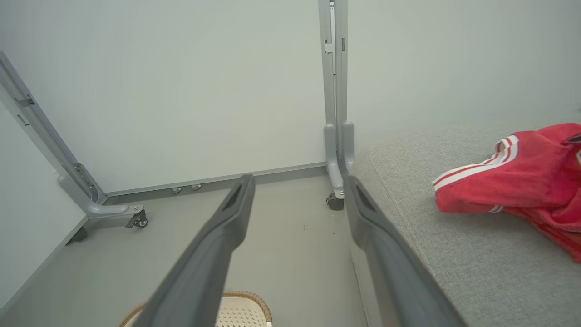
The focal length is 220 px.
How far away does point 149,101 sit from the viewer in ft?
2.373

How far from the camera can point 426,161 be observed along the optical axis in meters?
0.345

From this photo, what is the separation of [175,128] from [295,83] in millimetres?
445

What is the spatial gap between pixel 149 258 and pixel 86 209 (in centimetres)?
32.2

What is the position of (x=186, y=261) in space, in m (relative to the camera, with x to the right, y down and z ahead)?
(-0.030, 0.029, 0.064)

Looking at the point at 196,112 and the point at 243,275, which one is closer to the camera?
the point at 243,275

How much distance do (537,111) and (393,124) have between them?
535 mm

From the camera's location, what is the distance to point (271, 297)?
0.551 m

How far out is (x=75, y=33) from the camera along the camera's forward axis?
0.603 metres

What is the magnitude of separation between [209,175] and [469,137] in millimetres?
819

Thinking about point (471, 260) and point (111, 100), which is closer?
point (471, 260)

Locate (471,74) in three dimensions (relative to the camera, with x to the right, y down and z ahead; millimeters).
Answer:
(593, -289, 709)

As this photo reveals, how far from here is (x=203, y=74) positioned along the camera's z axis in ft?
2.258

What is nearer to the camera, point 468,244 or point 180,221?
point 468,244

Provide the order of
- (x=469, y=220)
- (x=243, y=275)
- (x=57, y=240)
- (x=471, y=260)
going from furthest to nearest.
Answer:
(x=57, y=240), (x=243, y=275), (x=469, y=220), (x=471, y=260)

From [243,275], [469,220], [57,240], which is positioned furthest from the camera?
[57,240]

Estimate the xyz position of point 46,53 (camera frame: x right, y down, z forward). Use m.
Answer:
(-0.728, -0.326, 0.621)

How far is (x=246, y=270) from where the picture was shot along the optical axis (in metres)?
0.622

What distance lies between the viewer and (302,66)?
27.23 inches

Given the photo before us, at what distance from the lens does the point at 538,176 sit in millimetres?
185

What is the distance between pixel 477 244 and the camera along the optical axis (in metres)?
0.224

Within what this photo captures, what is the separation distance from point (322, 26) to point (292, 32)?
0.086 metres

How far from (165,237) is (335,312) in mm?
603
